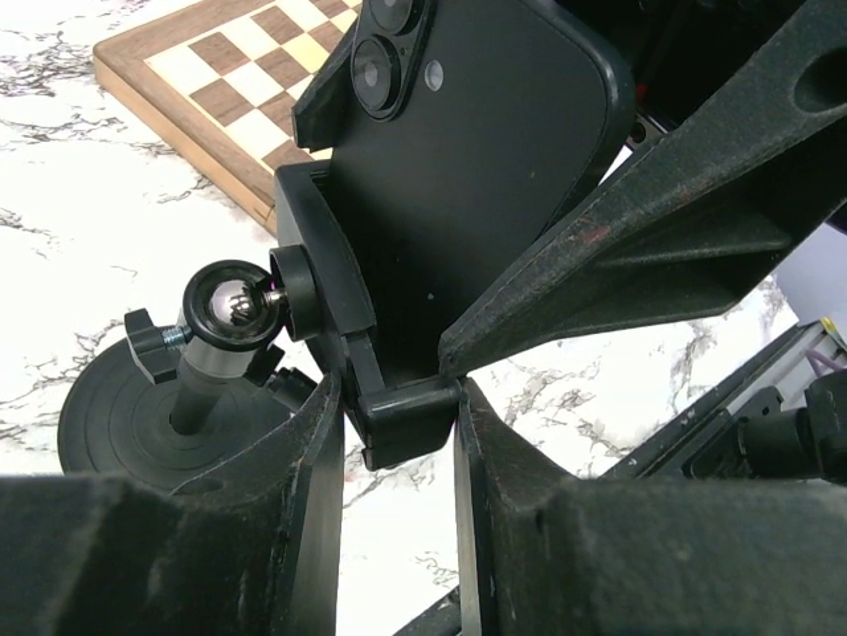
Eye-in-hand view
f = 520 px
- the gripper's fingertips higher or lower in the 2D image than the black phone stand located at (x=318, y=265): Lower.
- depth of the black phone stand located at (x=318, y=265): 13.8 centimetres.
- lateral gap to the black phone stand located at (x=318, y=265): Left: 2.3 centimetres.
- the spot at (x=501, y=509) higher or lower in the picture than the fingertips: Lower.
